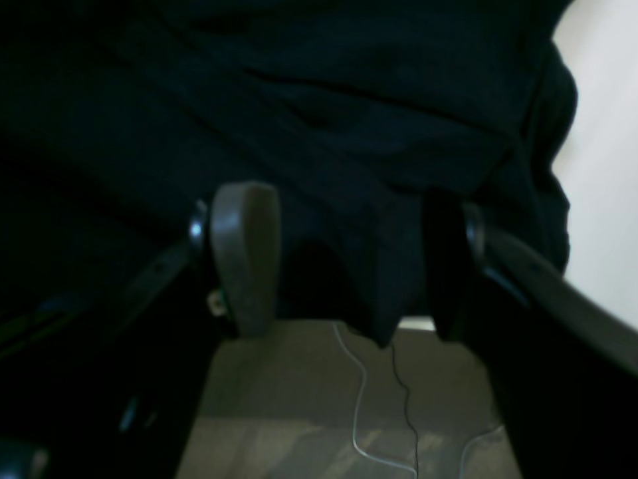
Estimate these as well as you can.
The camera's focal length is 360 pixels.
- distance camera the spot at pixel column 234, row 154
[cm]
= 14.6
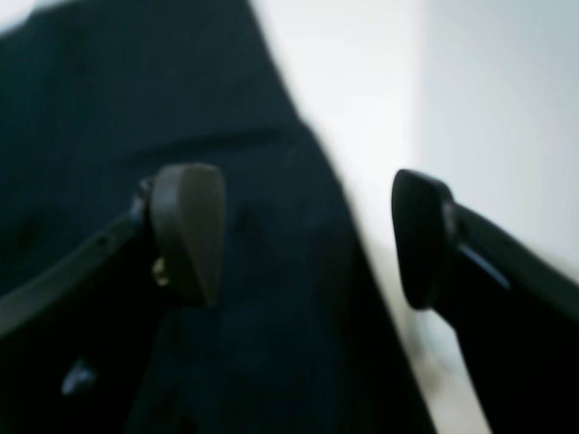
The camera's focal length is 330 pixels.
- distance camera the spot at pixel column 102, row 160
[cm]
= 18.3
